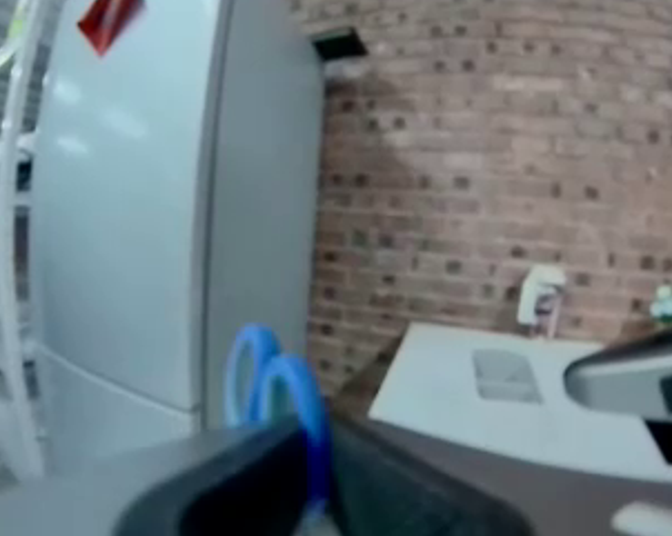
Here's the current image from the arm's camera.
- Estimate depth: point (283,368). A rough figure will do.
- about 11 centimetres
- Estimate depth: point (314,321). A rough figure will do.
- about 105 centimetres
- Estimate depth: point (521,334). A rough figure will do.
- about 87 centimetres
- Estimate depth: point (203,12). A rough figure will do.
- about 41 centimetres
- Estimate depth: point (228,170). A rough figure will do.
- about 52 centimetres
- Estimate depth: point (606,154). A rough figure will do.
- about 76 centimetres
